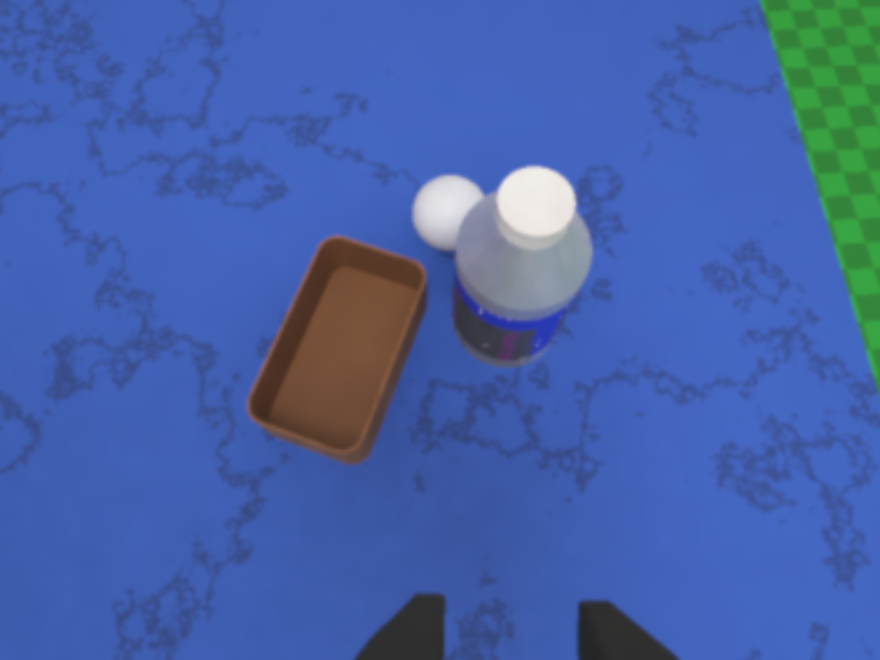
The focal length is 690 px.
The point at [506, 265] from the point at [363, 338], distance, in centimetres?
13.1 cm
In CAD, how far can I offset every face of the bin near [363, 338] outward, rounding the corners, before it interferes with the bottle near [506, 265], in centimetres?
1.5 cm
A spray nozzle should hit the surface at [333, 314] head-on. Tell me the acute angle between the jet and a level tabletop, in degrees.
90 degrees
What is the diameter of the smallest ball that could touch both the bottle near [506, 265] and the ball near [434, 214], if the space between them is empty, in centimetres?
1.2 cm
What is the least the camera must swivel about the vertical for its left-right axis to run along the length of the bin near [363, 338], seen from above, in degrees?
70 degrees
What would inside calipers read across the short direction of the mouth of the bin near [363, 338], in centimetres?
5.7 cm
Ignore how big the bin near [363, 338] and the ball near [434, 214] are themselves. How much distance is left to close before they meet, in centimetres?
2.1 cm
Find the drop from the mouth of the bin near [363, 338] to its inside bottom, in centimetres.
3.9 cm
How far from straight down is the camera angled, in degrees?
18 degrees
